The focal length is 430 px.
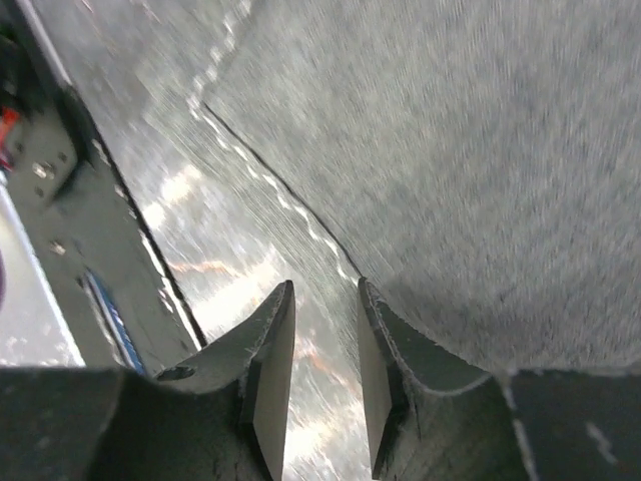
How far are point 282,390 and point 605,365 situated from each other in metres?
0.115

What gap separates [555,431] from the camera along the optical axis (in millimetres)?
30

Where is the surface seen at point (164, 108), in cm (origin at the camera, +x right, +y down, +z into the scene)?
(-8.8, -7.4, 24.6)

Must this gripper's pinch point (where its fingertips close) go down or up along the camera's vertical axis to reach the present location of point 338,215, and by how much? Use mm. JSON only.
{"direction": "up", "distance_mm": 28}

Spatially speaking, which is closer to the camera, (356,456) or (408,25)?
(408,25)

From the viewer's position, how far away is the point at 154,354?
10.86 inches

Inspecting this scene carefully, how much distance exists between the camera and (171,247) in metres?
0.257

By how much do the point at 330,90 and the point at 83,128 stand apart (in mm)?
188

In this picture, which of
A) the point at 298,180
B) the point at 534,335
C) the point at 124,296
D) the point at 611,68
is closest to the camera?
the point at 611,68

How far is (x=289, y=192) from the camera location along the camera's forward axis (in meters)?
0.208

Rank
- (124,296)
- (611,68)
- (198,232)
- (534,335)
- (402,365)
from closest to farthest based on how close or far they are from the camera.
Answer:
(402,365) → (611,68) → (534,335) → (198,232) → (124,296)

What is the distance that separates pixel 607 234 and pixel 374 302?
87 millimetres

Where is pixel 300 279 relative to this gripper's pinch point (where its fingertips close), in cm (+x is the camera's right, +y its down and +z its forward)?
(-1.1, 0.1, 6.1)

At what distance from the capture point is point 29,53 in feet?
0.972

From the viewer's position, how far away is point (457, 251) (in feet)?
0.554

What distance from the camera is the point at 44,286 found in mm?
332

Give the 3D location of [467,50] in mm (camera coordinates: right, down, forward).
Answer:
(54, -70, 158)

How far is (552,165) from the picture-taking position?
0.148 metres

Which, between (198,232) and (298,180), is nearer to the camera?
(298,180)

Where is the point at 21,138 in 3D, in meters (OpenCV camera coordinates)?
(-0.213, -0.072, 0.311)

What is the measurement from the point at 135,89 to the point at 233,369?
0.232 metres

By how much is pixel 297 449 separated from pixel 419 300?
4.30 inches

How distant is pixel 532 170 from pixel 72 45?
11.44 inches

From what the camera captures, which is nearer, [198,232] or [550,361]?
[550,361]

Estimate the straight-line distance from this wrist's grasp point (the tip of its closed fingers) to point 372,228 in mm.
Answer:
48

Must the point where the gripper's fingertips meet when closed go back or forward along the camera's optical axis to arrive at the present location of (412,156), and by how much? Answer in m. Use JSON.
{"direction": "forward", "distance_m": 0.024}

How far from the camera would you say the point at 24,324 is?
1.171ft
